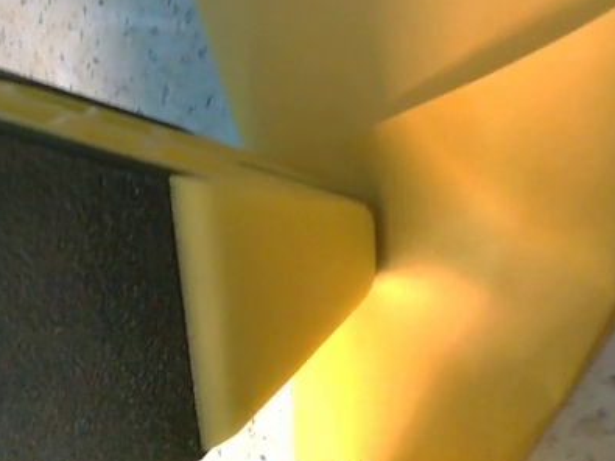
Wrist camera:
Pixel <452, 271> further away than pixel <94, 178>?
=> Yes.
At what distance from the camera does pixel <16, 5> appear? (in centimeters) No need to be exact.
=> 20
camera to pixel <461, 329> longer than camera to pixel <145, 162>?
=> Yes.
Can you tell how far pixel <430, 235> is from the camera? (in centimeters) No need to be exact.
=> 9
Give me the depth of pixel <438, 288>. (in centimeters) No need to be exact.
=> 9
